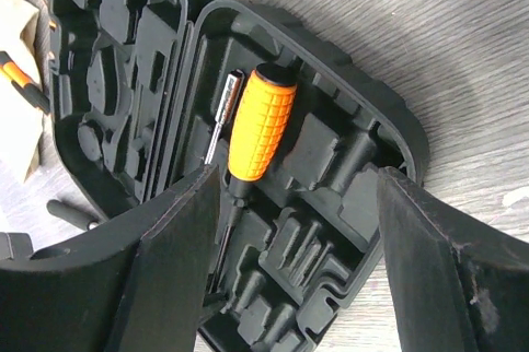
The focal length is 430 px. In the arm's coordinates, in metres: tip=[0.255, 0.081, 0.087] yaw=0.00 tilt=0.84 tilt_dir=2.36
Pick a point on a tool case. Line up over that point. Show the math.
Tool case: pixel (149, 39)
Where the gripper would land: (390, 123)
Gap right in the image ≈ -0.158 m
Gap up in the image ≈ 0.028 m
Image right, in the arm's axes = (cos(yaw), sin(yaw)) = (cos(0.00), sin(0.00)) = (1.000, 0.000)
Image up, in the arm's axes = (-sin(yaw), cos(yaw)) = (0.000, 1.000)
Move = gap right × image right + gap up × image up = -0.158 × (1.000, 0.000) + 0.028 × (0.000, 1.000) = (-0.158, 0.028) m
Goal = tip + move = (0.255, 0.081) + (-0.158, 0.028) = (0.097, 0.109) m
Distance to move = √((-0.158)² + 0.028²) = 0.160 m
Lined up already (within 0.02 m)? 0.160 ≥ 0.02, so no
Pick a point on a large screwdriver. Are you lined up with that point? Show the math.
Large screwdriver: pixel (268, 95)
Where the gripper would land: (390, 123)
Gap right in the image ≈ -0.053 m
Gap up in the image ≈ 0.010 m
Image right, in the arm's axes = (cos(yaw), sin(yaw)) = (cos(0.00), sin(0.00)) = (1.000, 0.000)
Image up, in the arm's axes = (-sin(yaw), cos(yaw)) = (0.000, 1.000)
Move = gap right × image right + gap up × image up = -0.053 × (1.000, 0.000) + 0.010 × (0.000, 1.000) = (-0.053, 0.010) m
Goal = tip + move = (0.255, 0.081) + (-0.053, 0.010) = (0.202, 0.091) m
Distance to move = √((-0.053)² + 0.010²) = 0.054 m
Lined up (within 0.02 m)? 0.054 ≥ 0.02, so no
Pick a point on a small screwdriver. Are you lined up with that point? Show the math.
Small screwdriver: pixel (0, 59)
Where the gripper would land: (390, 123)
Gap right in the image ≈ -0.438 m
Gap up in the image ≈ -0.015 m (measured in the arm's xy plane; from this camera angle, the point appears above the landing spot)
Image right, in the arm's axes = (cos(yaw), sin(yaw)) = (cos(0.00), sin(0.00)) = (1.000, 0.000)
Image up, in the arm's axes = (-sin(yaw), cos(yaw)) = (0.000, 1.000)
Move = gap right × image right + gap up × image up = -0.438 × (1.000, 0.000) + (-0.015) × (0.000, 1.000) = (-0.438, -0.015) m
Goal = tip + move = (0.255, 0.081) + (-0.438, -0.015) = (-0.183, 0.066) m
Distance to move = √((-0.438)² + (-0.015)²) = 0.438 m
Lined up (within 0.02 m)? 0.438 ≥ 0.02, so no
